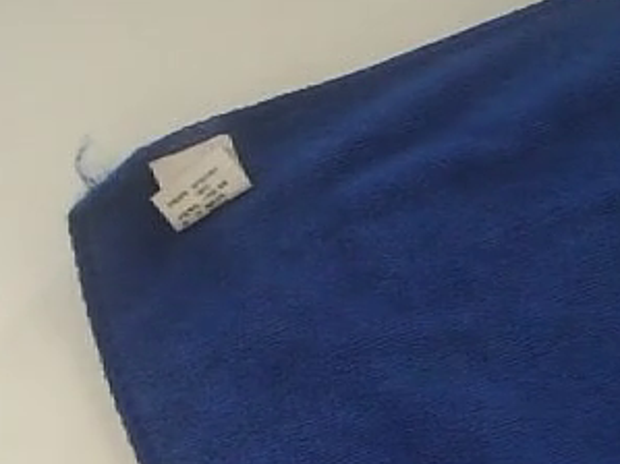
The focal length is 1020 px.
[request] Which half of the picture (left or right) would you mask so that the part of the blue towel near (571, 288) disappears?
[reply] Right
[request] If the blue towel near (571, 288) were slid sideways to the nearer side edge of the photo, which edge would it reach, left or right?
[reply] Right
